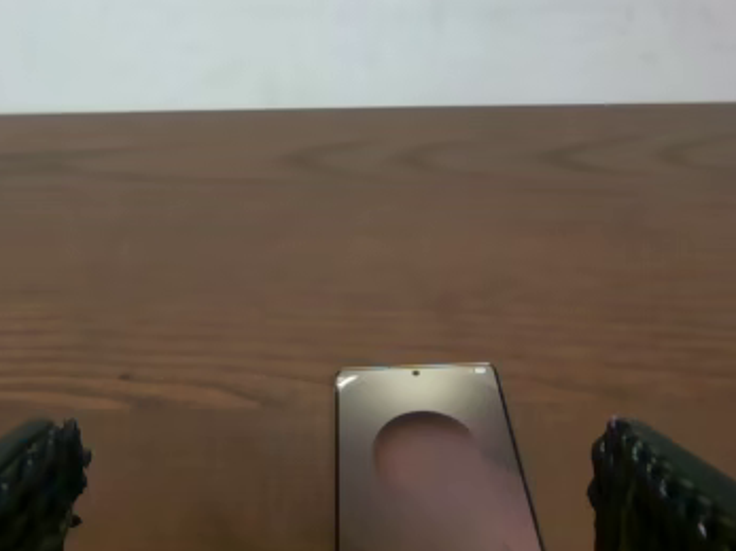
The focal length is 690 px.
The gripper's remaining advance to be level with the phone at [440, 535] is 11.6 cm.
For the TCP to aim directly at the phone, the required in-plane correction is 4.0 cm to the right and 16.0 cm down.
